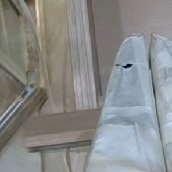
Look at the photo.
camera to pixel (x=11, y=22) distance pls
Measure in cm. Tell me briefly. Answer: Pixel (x=11, y=22) appears at a camera distance of 60.2 centimetres.
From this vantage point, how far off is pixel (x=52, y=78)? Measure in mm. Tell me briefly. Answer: Measured from the camera, pixel (x=52, y=78) is 679 millimetres away.
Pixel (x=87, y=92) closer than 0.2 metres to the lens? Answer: Nope.
